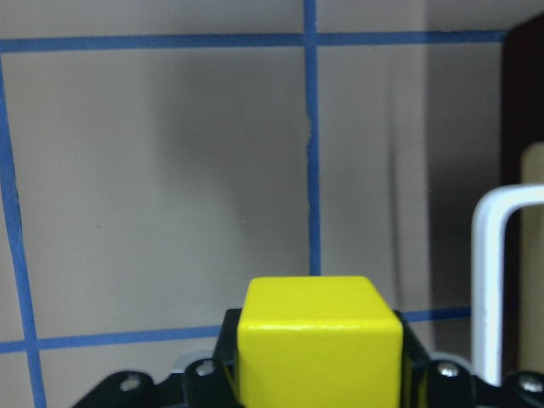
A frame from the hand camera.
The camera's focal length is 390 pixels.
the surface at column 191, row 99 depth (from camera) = 0.311 m
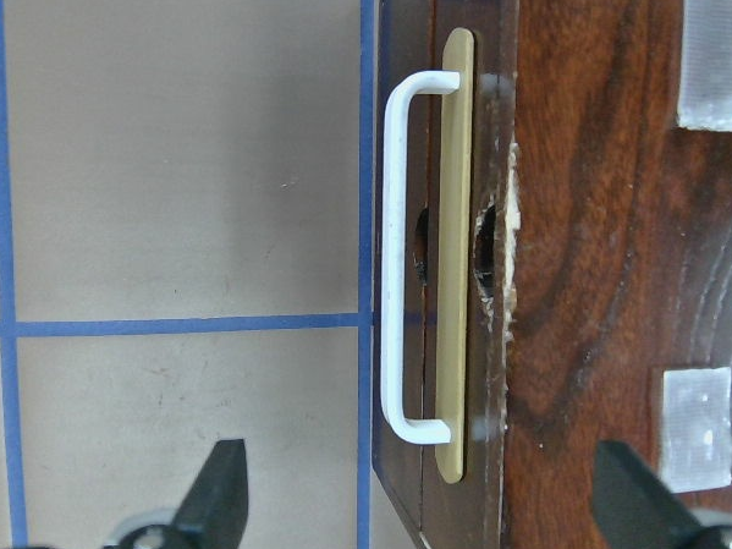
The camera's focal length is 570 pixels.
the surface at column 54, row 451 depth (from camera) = 0.381 m
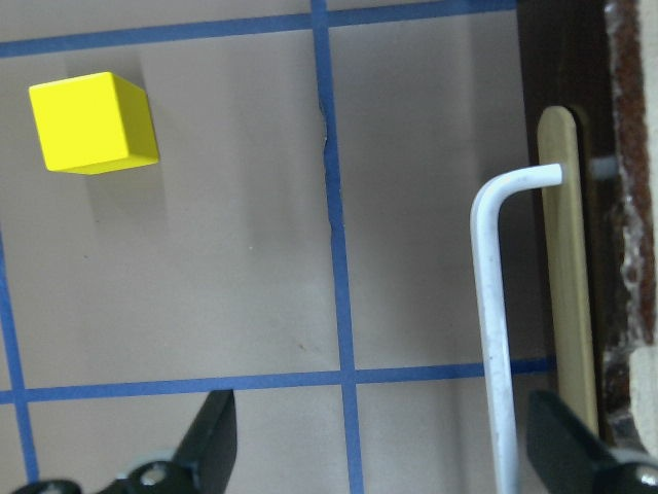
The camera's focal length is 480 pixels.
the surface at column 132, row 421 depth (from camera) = 0.340 m
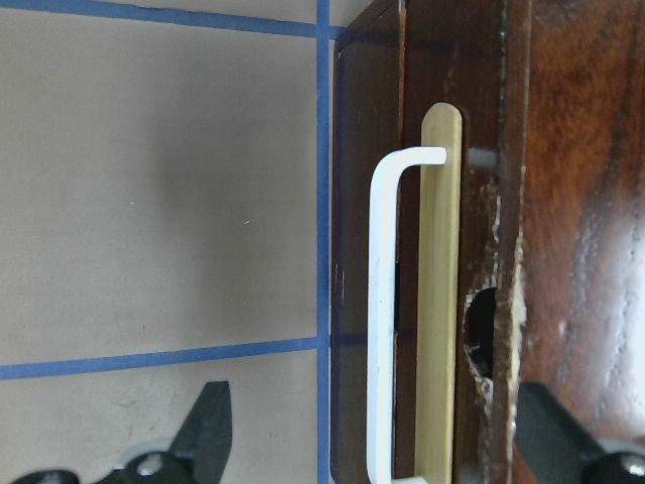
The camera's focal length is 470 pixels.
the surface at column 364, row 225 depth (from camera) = 0.313 m
